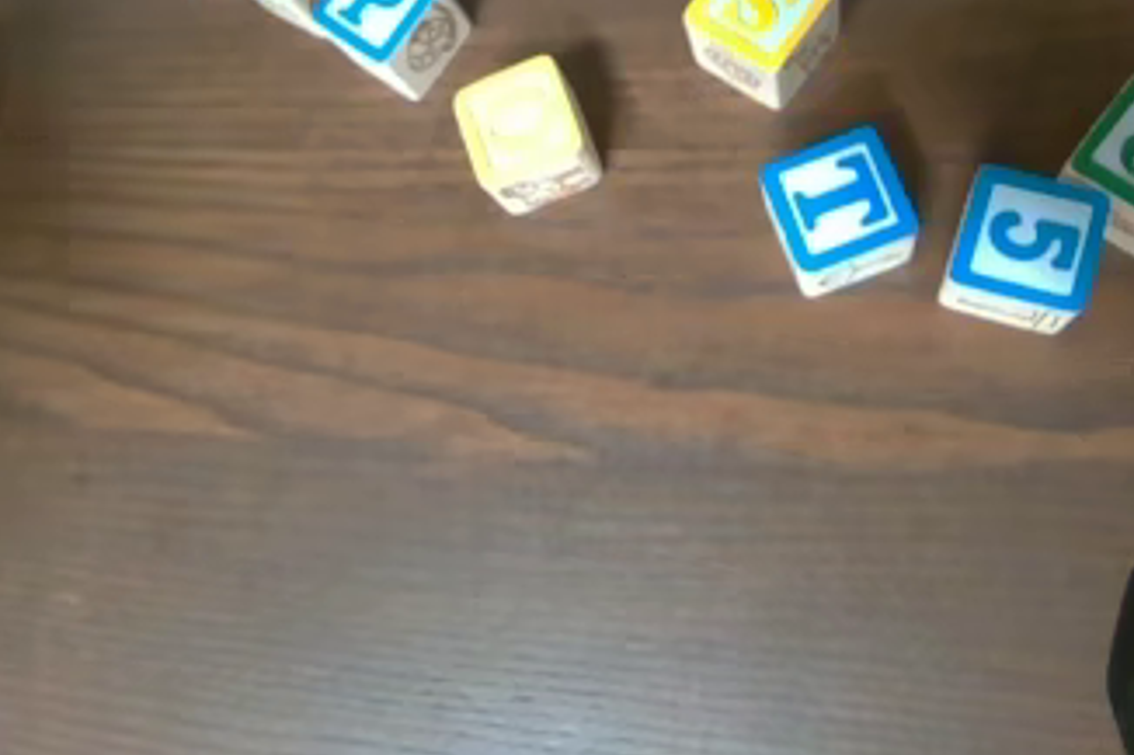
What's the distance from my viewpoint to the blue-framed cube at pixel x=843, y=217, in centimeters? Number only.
27.3
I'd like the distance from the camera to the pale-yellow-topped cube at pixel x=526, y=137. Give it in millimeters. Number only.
302
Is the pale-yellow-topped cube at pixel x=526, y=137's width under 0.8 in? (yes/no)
No
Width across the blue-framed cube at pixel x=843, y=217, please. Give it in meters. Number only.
0.031
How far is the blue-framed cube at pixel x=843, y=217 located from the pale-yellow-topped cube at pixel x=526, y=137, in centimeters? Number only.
8.4
